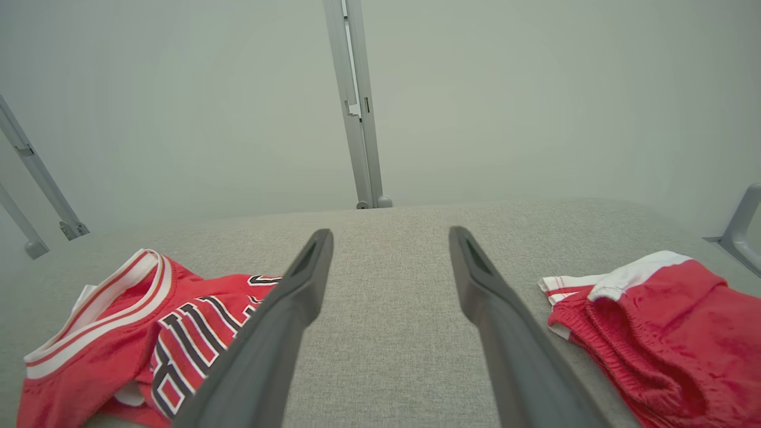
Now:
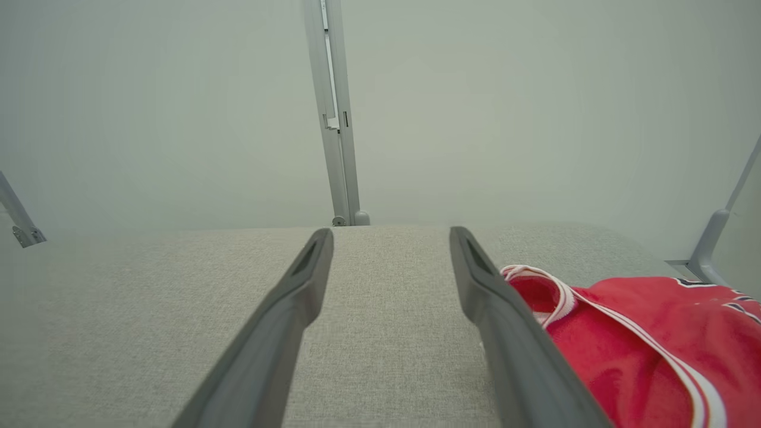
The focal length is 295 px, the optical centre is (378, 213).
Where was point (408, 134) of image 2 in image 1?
[429, 117]
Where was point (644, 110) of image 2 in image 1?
[673, 82]
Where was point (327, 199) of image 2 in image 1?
[350, 185]
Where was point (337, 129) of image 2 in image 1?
[359, 117]
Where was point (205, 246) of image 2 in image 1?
[243, 230]
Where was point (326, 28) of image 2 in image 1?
[345, 16]
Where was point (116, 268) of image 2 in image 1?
[164, 252]
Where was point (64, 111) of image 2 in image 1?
[101, 110]
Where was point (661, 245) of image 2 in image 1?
[692, 222]
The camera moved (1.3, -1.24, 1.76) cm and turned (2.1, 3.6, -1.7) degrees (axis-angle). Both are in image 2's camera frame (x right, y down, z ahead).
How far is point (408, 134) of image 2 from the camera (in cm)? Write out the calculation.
Same point in image 1: (429, 117)
Lens distortion: small
With the camera's turn undone = (429, 117) rotated by (-2.1, -3.6, 1.7) degrees = (412, 131)
Parallax in x = 412 − 408 = 4 px, too small to triangulate
Depth ≈ 70.0 cm
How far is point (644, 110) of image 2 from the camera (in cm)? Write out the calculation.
Same point in image 1: (673, 82)
Lens distortion: too large to triangulate
Depth ≈ 63.7 cm
